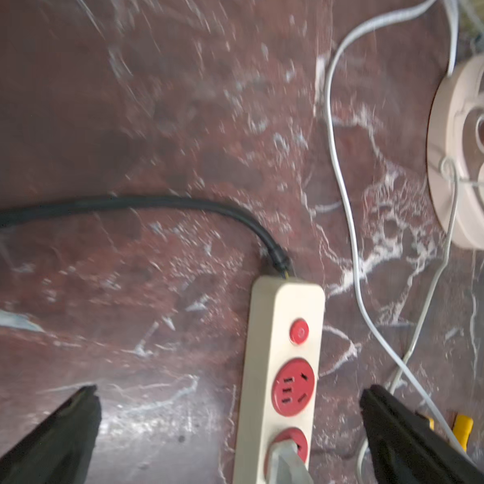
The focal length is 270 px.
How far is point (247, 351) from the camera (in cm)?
20.0
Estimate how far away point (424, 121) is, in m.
0.303
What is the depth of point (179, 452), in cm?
18.0
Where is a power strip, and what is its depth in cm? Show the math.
Location: (288, 301)
Edges: (242, 380), (315, 388)
Apparent size = sqrt((315 - 242)**2 + (388 - 380)**2) = 73 px
True size ~ 5.4 cm
Distance = focal length * true size / apparent size = 270 * 5.4 / 73 = 20.0 cm
